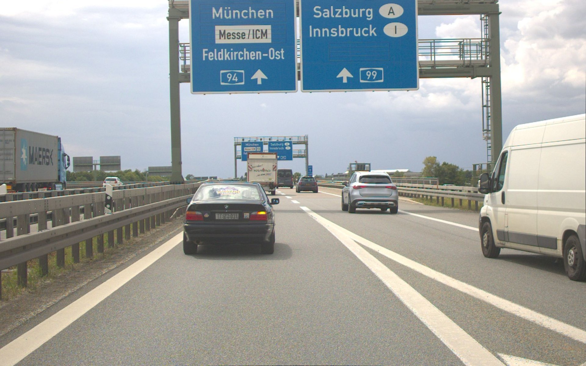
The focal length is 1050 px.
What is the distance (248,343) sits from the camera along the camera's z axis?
30.5 feet

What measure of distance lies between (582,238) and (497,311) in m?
4.00

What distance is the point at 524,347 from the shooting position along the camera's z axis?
9141 mm

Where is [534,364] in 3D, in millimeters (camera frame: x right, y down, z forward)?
(1956, 1474, 8384)

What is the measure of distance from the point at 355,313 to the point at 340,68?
3606 cm

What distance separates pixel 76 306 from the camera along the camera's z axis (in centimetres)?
1177

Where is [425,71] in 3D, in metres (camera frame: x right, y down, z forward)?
(6.02, -4.81, 46.88)

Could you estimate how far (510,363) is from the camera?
327 inches

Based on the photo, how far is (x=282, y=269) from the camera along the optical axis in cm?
1634

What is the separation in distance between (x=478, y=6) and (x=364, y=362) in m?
40.3

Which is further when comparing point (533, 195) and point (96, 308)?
point (533, 195)

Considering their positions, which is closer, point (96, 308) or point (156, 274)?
point (96, 308)

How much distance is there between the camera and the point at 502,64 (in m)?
47.4

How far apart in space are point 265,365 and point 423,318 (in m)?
3.04

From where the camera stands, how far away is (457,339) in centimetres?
955

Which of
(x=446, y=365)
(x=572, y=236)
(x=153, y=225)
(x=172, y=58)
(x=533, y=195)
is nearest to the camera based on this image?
(x=446, y=365)

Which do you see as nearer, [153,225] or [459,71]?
[153,225]

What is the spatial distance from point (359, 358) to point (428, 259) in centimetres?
1017

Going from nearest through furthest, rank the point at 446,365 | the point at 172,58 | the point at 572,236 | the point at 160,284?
the point at 446,365 → the point at 160,284 → the point at 572,236 → the point at 172,58

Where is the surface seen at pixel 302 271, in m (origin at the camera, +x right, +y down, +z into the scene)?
(0.18, 1.40, 16.03)

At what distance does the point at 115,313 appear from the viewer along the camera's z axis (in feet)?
36.7

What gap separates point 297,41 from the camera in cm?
4670

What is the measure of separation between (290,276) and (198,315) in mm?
4201
